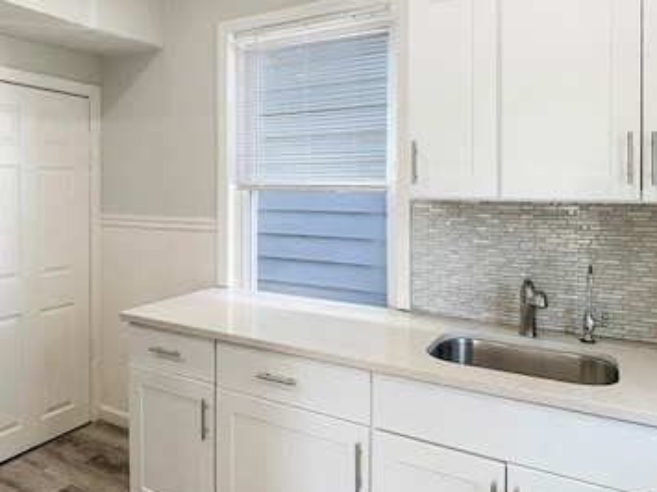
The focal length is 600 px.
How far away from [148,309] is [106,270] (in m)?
1.26

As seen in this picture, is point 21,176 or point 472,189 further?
point 21,176

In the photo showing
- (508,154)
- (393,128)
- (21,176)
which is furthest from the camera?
(21,176)

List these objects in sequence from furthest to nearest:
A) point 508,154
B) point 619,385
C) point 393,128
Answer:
point 393,128 > point 508,154 > point 619,385

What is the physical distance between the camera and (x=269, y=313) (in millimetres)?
2456

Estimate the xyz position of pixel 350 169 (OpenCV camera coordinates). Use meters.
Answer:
(0.09, -0.33, 2.71)

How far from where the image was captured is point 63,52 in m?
3.34

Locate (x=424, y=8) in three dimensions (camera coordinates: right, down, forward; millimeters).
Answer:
(324, -806, 2173)

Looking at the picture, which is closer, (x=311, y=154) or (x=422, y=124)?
(x=422, y=124)

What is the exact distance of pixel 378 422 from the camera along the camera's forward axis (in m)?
1.79

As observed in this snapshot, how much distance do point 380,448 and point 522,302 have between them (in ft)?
2.52

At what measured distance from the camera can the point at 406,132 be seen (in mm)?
2451

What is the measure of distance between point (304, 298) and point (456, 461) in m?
1.35

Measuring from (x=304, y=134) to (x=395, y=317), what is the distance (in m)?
0.99

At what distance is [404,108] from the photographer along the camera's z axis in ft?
8.15

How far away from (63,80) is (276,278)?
1637 millimetres

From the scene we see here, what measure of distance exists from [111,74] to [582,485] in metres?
3.22

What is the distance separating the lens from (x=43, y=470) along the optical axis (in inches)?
114

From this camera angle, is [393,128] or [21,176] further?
[21,176]

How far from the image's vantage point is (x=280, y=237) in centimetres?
302

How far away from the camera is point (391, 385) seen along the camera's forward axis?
69.4 inches

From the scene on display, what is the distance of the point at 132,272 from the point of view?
344 centimetres

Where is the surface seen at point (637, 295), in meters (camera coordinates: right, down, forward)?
(1.06, 0.18, 2.10)
